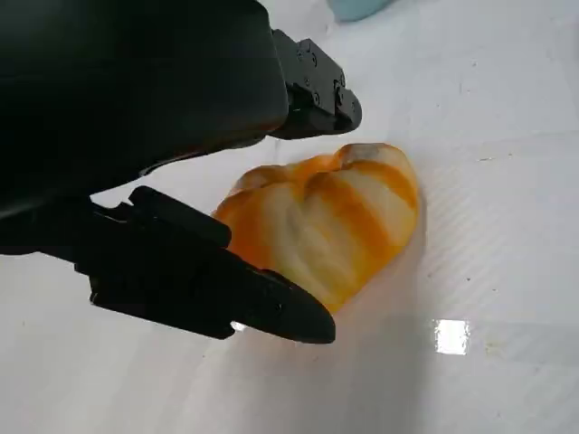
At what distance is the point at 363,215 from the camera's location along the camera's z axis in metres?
0.146

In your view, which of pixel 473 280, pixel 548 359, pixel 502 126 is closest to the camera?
pixel 548 359

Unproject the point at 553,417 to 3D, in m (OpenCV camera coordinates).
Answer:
(0.080, 0.062, 0.109)

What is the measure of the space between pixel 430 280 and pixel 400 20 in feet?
0.849

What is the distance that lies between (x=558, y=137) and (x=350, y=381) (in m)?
0.148

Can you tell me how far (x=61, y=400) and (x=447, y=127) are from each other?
0.948 feet

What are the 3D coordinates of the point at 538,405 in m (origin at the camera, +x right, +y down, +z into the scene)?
(0.078, 0.060, 0.112)

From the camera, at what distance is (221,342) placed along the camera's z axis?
19.0cm

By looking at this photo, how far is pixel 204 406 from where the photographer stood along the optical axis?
17.0 cm

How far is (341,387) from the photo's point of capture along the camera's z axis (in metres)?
0.145

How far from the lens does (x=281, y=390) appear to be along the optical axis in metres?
0.157

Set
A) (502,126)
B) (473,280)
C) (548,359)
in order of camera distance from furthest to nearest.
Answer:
(502,126) → (473,280) → (548,359)

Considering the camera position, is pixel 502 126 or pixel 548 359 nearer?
pixel 548 359

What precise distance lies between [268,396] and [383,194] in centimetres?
10.3

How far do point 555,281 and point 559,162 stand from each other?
0.199 ft

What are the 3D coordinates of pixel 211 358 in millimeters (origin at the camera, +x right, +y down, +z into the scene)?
(-43, 74, 186)

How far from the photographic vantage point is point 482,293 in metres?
0.141

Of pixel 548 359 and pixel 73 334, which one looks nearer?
pixel 548 359

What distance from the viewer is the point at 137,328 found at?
8.98 inches

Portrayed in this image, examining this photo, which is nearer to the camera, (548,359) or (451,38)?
(548,359)

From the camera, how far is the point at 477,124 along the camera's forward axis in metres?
0.196

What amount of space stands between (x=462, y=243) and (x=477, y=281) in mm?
20

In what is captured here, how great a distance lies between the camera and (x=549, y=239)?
14.1cm
